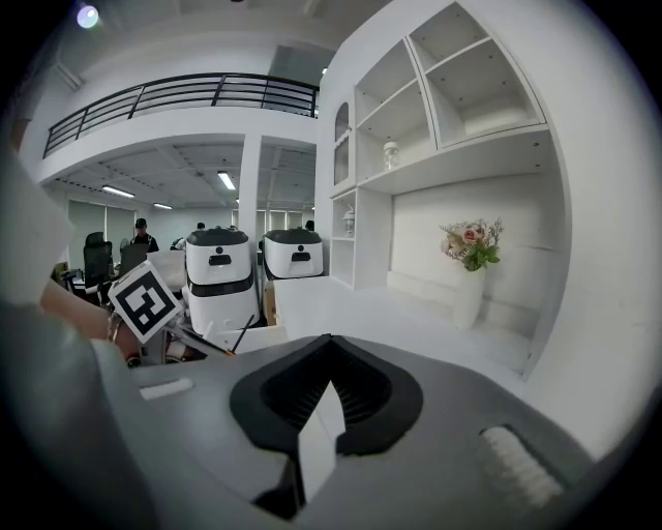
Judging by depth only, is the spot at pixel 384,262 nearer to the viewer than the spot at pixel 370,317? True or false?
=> False.
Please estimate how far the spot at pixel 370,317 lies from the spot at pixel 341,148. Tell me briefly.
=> Looks like 85.5 cm.
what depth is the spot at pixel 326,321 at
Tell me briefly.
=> Around 47.5 cm.
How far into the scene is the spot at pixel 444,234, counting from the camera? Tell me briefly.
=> 54.9 cm.
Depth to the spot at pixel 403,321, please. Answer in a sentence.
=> I'd estimate 45.6 cm.
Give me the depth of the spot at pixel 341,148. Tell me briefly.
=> 75.7 cm, roughly.
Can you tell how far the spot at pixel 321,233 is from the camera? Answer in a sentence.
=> It's about 179.7 cm away.
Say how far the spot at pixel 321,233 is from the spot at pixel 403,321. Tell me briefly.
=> approx 147.7 cm
